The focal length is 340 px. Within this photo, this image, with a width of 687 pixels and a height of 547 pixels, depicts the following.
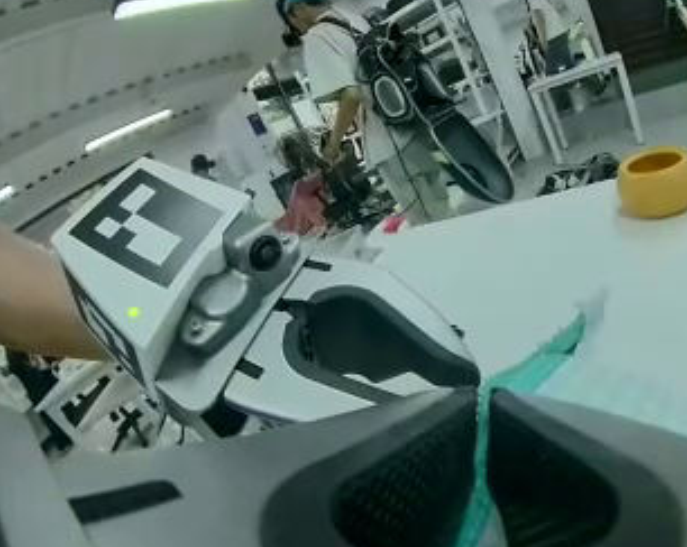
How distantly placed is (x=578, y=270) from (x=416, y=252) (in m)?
0.301

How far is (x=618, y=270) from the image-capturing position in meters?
0.240

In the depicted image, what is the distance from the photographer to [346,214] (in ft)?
12.538

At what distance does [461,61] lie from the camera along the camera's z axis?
2.439 metres

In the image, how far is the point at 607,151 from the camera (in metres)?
2.014

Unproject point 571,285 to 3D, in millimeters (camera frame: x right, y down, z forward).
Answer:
(209, 17, 269)

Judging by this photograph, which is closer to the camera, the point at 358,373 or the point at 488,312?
the point at 358,373

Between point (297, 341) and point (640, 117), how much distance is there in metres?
3.444

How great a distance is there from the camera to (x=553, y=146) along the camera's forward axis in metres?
2.301

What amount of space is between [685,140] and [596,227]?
8.050 feet

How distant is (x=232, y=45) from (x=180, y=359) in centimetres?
518.7

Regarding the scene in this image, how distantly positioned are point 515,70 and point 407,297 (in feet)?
11.239

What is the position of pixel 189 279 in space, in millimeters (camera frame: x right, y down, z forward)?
(-69, 3, 159)

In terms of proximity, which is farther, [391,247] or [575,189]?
[391,247]

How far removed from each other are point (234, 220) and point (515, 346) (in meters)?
0.231

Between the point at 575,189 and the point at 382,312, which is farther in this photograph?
the point at 575,189

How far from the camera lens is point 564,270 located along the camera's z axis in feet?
0.956

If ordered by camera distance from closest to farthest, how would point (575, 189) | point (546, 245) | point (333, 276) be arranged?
point (333, 276) < point (546, 245) < point (575, 189)

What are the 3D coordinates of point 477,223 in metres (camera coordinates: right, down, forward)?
(0.210, -0.080, 0.512)

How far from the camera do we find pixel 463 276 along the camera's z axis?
403 millimetres

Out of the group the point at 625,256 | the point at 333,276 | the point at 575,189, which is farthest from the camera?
the point at 575,189

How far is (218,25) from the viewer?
3440mm

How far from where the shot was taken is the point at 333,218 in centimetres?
389.3
